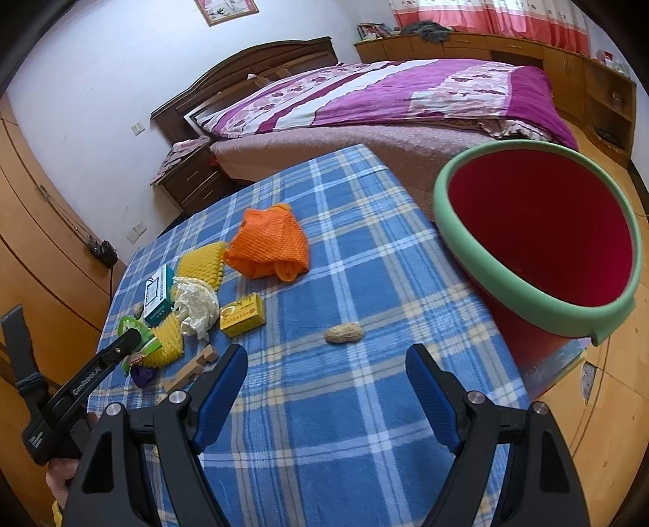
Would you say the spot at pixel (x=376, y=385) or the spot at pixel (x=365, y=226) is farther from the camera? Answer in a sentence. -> It would be the spot at pixel (x=365, y=226).
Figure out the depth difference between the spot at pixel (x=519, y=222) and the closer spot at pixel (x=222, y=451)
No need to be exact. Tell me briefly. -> Roughly 122 mm.
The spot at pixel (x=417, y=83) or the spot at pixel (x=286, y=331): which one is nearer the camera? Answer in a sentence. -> The spot at pixel (x=286, y=331) is nearer the lens.
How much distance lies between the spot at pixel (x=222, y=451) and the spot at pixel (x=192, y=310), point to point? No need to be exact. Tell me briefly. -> Best guess: 128 mm.
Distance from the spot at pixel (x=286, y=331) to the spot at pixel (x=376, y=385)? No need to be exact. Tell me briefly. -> roughly 87 mm
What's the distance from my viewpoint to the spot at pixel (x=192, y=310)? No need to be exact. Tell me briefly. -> Estimated at 205 mm.
